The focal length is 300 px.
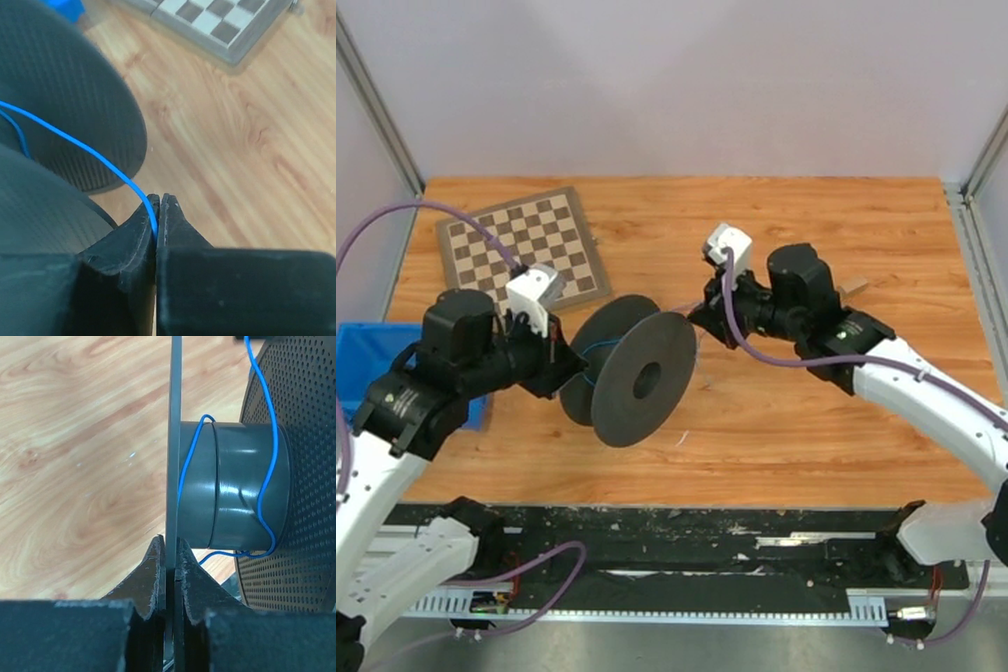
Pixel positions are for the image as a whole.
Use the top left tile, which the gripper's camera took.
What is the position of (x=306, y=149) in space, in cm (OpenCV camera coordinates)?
(17.1, -2.3, 36.9)

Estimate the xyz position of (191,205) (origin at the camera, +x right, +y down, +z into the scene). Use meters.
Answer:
(0.028, 0.045, 0.361)

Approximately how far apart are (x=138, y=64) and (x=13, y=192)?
0.349 m

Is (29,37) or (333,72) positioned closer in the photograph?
(29,37)

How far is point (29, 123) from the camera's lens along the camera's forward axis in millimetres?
163

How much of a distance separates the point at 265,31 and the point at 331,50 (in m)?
0.095

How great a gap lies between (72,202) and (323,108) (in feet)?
1.202

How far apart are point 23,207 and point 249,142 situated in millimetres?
306

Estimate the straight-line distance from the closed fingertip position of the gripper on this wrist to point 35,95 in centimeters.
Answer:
8.2

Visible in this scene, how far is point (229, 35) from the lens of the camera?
0.397 m

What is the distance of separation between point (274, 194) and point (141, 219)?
0.932 ft

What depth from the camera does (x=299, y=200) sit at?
35.1 cm

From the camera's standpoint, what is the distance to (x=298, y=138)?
373mm

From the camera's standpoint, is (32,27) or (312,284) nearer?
(312,284)

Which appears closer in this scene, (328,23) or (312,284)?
(312,284)

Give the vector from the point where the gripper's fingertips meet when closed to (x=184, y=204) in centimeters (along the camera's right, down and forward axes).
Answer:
(2.5, 2.7, 21.2)

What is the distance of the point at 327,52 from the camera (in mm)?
405

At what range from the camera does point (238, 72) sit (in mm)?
408

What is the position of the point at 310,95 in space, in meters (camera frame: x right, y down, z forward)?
(0.186, -0.095, 0.389)

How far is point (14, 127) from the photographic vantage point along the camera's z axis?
0.531 ft

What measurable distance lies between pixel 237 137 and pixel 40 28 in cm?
29.6

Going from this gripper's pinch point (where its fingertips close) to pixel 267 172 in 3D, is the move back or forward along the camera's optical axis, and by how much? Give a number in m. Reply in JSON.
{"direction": "forward", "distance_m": 0.215}

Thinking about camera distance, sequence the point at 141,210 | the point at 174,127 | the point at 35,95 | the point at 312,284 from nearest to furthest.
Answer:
the point at 312,284 → the point at 141,210 → the point at 35,95 → the point at 174,127

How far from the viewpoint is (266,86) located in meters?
0.399

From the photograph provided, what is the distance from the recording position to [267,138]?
0.377 m

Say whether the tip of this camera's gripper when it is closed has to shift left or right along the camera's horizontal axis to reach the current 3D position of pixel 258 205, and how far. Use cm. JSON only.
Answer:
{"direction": "right", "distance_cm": 11.1}

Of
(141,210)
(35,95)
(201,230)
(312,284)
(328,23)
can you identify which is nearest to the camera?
(312,284)
